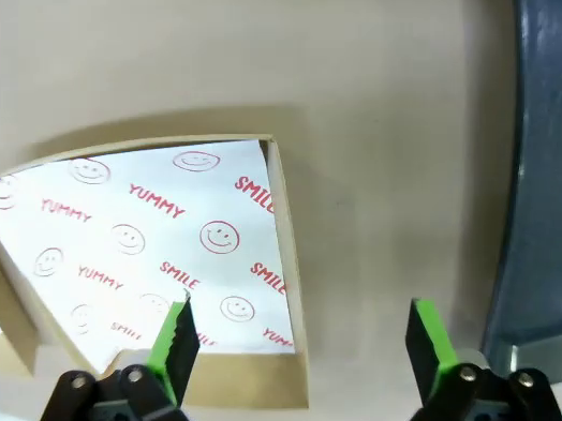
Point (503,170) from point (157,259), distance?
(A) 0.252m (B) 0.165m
B
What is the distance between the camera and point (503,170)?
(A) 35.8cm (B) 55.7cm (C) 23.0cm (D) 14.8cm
D
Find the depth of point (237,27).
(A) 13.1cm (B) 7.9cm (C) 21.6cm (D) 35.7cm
A
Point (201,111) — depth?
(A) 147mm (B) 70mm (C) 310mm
A
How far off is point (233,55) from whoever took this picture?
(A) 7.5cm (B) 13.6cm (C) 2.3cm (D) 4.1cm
B
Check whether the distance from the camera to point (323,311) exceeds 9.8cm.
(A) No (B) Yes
B
